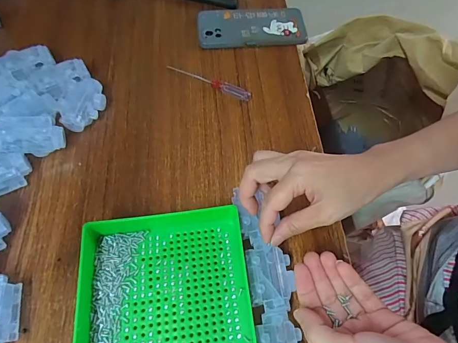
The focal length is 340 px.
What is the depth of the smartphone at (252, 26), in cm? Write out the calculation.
Edge pixels: (197, 30), (304, 25)
Real size parallel to the image plane ~ 16.5 cm
Size in pixels = sqrt((304 - 197)**2 + (30 - 25)**2) = 107 px
Depth = focal length * real size / size in pixels = 340 * 16.5 / 107 = 52.4 cm
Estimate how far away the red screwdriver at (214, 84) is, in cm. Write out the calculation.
Edge pixels: (168, 65), (249, 99)
Real size parallel to the image plane ~ 12.1 cm
Size in pixels = sqrt((249 - 168)**2 + (99 - 65)**2) = 88 px
Depth = focal length * real size / size in pixels = 340 * 12.1 / 88 = 46.8 cm
